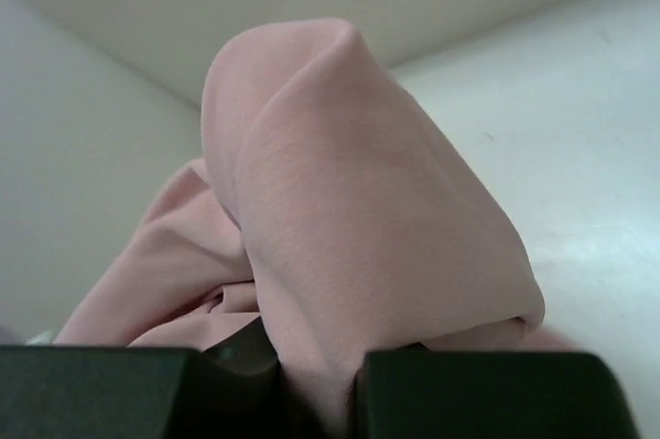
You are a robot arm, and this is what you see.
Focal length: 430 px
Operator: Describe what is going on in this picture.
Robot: Two dark gripper fingers at the bottom of the view have a bunched, folded pink item between them. Behind it are plain, pale surfaces that look like walls and a ceiling.
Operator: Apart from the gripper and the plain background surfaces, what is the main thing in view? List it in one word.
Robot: Cloth
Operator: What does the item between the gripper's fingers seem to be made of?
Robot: It seems to be made of soft fabric.
